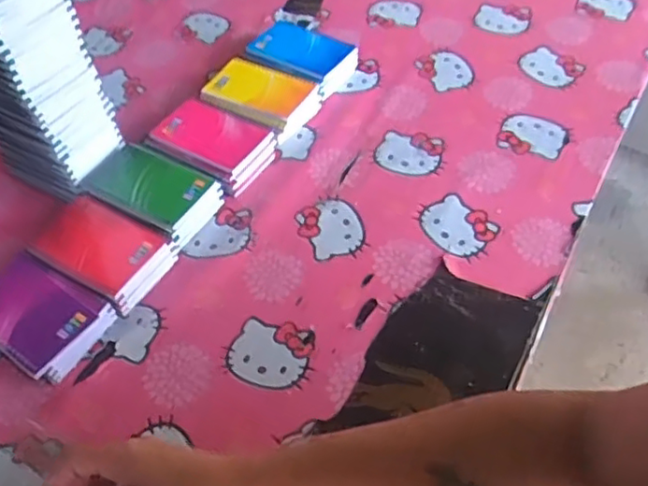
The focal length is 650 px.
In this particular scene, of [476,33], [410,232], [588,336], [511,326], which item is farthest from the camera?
[588,336]

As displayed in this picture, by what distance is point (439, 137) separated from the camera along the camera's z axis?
0.833 m

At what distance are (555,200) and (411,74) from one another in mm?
285

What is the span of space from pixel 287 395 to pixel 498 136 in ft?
1.443

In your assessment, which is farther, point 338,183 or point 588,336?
point 588,336

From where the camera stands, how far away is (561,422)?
408 millimetres

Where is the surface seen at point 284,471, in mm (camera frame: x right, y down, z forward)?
(-24, 142, 403)

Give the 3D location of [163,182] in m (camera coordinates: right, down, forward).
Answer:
(-0.186, -0.070, 0.742)

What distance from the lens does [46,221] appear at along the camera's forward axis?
755 millimetres

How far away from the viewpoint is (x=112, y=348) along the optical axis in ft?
2.115

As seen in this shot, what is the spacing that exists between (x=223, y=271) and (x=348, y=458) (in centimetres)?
33.8

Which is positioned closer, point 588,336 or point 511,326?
point 511,326

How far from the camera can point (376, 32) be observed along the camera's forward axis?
3.214 feet

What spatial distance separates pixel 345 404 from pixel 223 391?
117 millimetres

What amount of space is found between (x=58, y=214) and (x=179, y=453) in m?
0.454

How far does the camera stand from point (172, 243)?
0.700m

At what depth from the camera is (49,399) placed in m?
0.613

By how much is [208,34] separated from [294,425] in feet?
2.152

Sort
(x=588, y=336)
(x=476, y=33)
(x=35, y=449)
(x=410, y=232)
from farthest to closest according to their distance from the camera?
(x=588, y=336)
(x=476, y=33)
(x=410, y=232)
(x=35, y=449)

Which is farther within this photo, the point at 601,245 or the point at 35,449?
the point at 601,245

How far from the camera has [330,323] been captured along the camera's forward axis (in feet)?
2.185

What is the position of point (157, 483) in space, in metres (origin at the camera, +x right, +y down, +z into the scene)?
(-0.102, 0.148, 0.395)

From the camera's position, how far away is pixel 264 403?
61.2 centimetres
